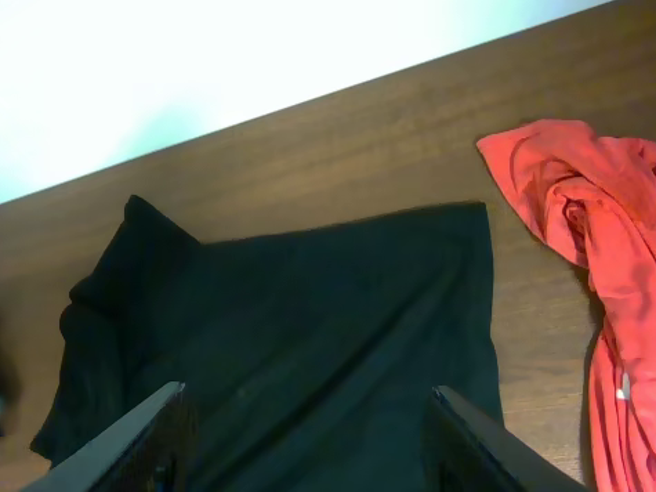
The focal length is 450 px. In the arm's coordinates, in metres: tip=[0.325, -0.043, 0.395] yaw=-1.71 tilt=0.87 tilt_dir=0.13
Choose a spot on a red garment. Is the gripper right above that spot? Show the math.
Red garment: at (605, 195)
Going straight down, the gripper lands at: (424, 426)
Error right in the picture ≈ 0.191 m
Error up in the picture ≈ 0.205 m
Picture right, in the arm's axes = (cos(yaw), sin(yaw)) = (cos(-1.71), sin(-1.71)) = (-0.139, -0.990)
Picture up, in the arm's axes = (-sin(yaw), cos(yaw)) = (0.990, -0.139)
Move = error right * picture right + error up * picture up = 0.191 * (-0.139, -0.990) + 0.205 * (0.990, -0.139) = (0.176, -0.218) m
Target = tip + move = (0.325, -0.043) + (0.176, -0.218) = (0.501, -0.261) m
Length of the move = sqrt(0.176^2 + (-0.218)^2) = 0.280 m
Lined up (within 0.02 m)? 0.280 >= 0.02, so no
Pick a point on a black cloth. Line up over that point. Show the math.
Black cloth: at (311, 325)
Going straight down, the gripper lands at: (424, 426)
Error right in the picture ≈ -0.119 m
Error up in the picture ≈ 0.109 m
Picture right, in the arm's axes = (cos(yaw), sin(yaw)) = (cos(-1.71), sin(-1.71)) = (-0.139, -0.990)
Picture up, in the arm's axes = (-sin(yaw), cos(yaw)) = (0.990, -0.139)
Move = error right * picture right + error up * picture up = -0.119 * (-0.139, -0.990) + 0.109 * (0.990, -0.139) = (0.124, 0.103) m
Target = tip + move = (0.325, -0.043) + (0.124, 0.103) = (0.449, 0.060) m
Length of the move = sqrt(0.124^2 + 0.103^2) = 0.161 m
Already lined up (within 0.02 m)? 0.161 >= 0.02, so no
